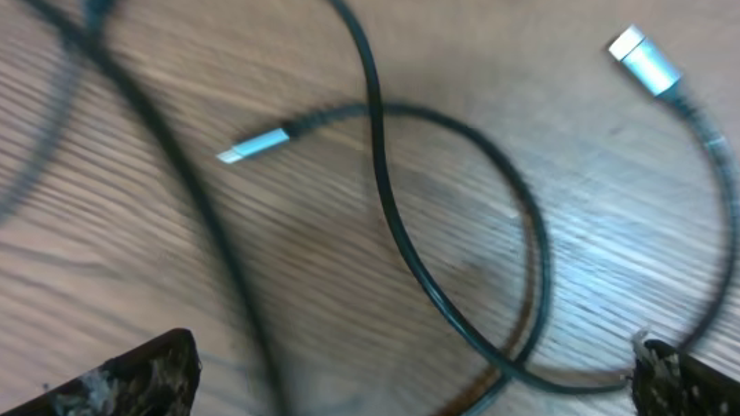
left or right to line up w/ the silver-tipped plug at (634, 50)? right
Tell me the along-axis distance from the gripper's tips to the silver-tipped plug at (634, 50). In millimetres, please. approximately 128 mm
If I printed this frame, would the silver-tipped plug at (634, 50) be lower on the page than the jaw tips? no
